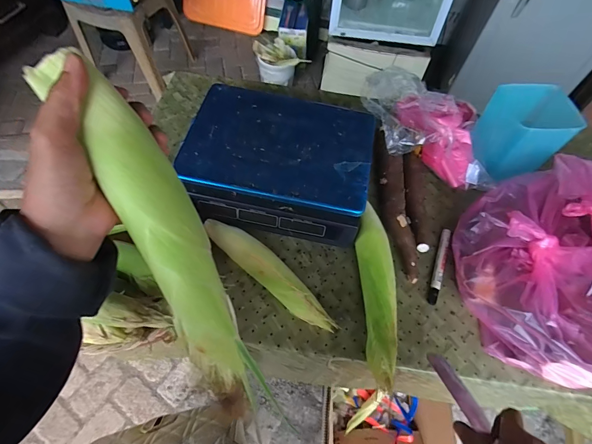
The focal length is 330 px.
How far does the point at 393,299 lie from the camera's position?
515mm

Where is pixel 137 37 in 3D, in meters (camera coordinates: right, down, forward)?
(-0.791, -0.921, 1.665)

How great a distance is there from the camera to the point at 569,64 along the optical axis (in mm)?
1417

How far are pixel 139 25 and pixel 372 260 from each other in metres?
1.74

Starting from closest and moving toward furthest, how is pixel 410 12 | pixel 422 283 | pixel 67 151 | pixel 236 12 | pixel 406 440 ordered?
pixel 67 151, pixel 422 283, pixel 406 440, pixel 410 12, pixel 236 12

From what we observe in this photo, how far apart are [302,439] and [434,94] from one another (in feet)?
3.64

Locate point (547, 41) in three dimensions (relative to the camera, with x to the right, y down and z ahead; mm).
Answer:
(1045, -751, 1380)

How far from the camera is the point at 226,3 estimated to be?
217.5 cm

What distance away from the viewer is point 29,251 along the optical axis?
20.8cm

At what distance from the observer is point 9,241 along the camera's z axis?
0.20 metres

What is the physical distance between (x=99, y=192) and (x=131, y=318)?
8.71 inches

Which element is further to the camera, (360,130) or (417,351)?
(360,130)

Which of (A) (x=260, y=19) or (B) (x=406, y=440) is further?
(A) (x=260, y=19)

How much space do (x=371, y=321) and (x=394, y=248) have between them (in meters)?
0.15

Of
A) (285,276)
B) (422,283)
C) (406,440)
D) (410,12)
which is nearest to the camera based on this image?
(285,276)

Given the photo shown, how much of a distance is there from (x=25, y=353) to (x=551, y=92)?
0.83m

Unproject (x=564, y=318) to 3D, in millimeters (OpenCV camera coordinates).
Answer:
(382, 136, 472)

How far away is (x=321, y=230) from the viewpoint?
1.825 ft

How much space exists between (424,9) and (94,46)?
6.399 ft

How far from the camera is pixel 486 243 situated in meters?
0.54

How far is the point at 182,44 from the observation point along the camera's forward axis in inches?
82.58

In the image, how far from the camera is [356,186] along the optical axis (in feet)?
1.78

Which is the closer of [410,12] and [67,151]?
[67,151]
